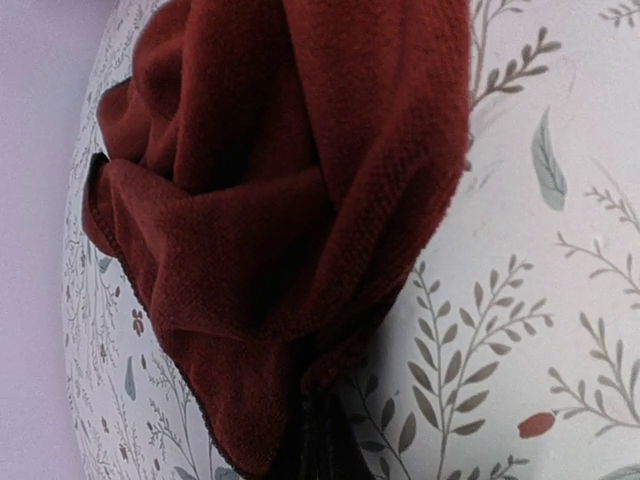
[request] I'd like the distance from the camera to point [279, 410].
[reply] 9.1 cm
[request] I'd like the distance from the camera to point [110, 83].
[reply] 26.0 cm
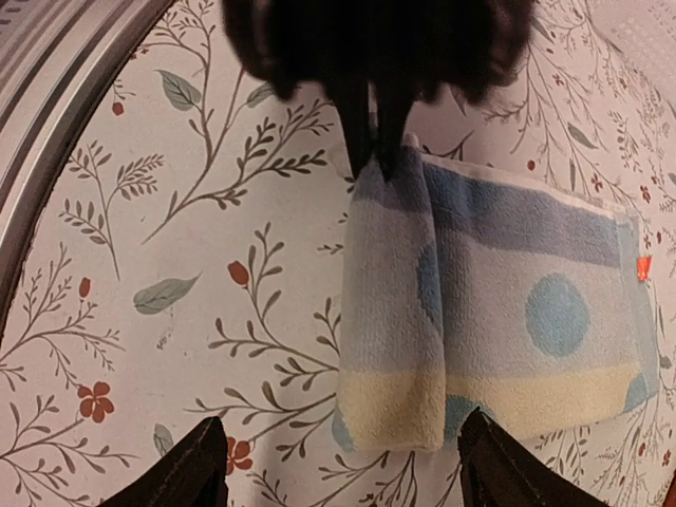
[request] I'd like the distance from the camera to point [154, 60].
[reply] 15.4 cm
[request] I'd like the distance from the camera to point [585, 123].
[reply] 22.1 cm
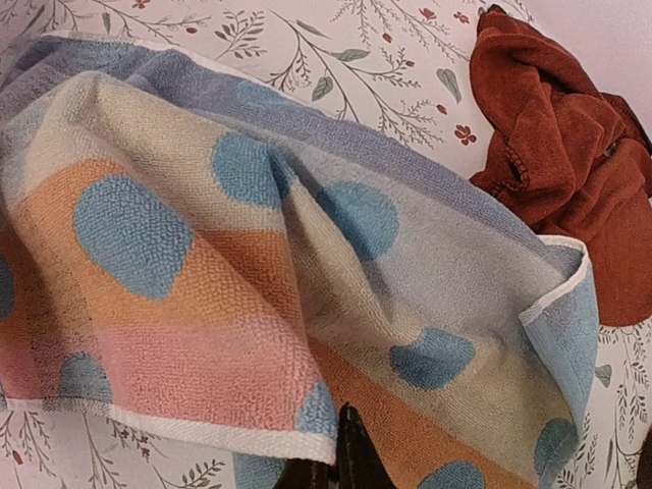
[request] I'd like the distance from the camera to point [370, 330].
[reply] 15.5 cm
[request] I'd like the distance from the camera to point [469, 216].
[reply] 15.5 cm
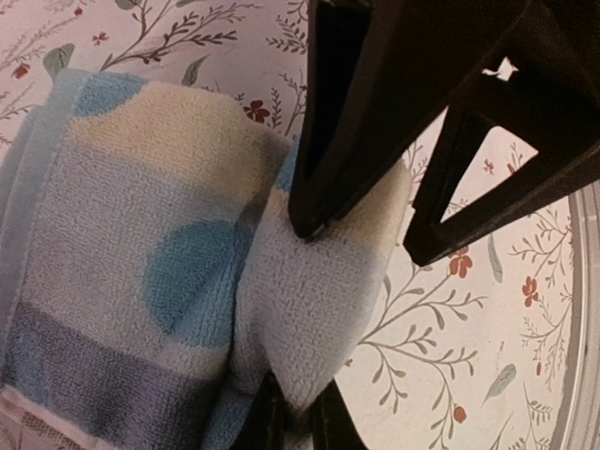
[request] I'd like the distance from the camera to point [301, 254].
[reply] 8.2 cm
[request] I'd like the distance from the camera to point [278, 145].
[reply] 11.9 cm
